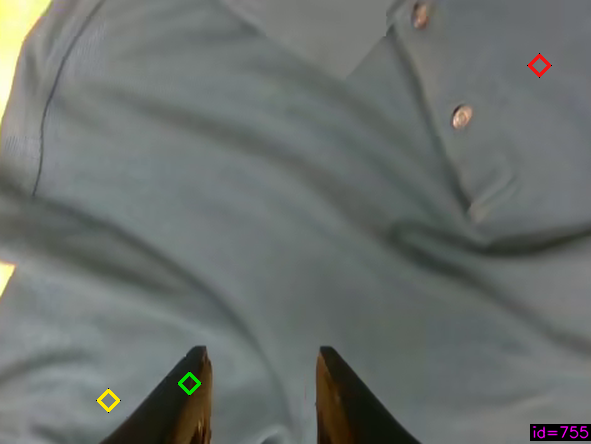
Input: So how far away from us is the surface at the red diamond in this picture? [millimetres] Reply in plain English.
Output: The camera is separated from the surface at the red diamond by 250 millimetres.
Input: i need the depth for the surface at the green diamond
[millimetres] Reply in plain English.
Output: Seen from the camera, the surface at the green diamond lies at a depth of 72 millimetres.
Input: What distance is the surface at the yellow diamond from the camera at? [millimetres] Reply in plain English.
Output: The range from the camera to the surface at the yellow diamond is 228 millimetres.
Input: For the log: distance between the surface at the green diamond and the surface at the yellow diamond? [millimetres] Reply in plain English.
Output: The Euclidean distance from the surface at the green diamond to the surface at the yellow diamond measures 195 millimetres.
